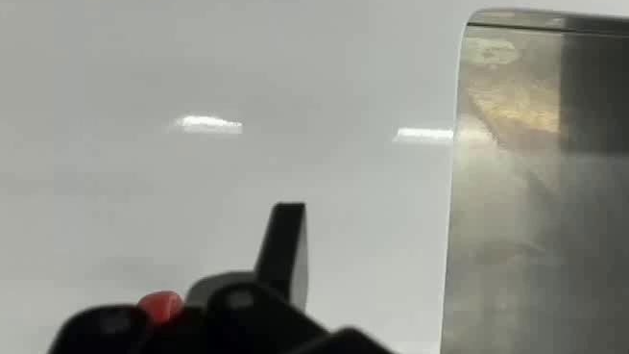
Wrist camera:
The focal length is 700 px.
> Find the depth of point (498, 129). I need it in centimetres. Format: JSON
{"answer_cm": 57.9}
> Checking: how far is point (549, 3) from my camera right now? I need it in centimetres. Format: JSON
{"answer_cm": 39.9}
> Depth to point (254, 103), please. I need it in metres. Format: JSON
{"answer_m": 0.395}
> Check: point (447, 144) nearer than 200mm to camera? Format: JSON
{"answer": false}
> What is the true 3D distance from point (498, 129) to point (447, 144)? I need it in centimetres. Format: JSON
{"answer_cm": 19.3}
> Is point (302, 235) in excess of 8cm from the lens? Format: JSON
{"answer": true}
